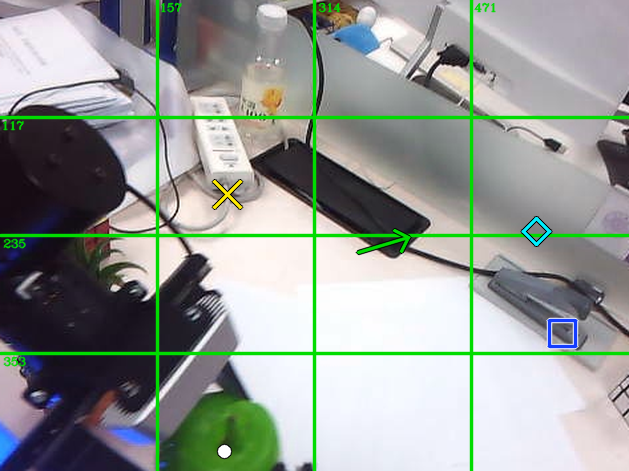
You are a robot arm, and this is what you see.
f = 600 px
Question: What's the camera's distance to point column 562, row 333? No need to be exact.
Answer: 744 millimetres.

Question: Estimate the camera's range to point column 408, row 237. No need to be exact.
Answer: 835 millimetres.

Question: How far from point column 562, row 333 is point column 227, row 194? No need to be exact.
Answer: 463 millimetres.

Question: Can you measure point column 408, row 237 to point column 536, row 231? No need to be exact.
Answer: 176 millimetres.

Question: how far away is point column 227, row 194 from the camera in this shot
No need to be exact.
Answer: 799 millimetres.

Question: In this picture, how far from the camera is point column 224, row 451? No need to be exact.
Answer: 377 millimetres.

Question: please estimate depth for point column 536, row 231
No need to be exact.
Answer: 821 millimetres.

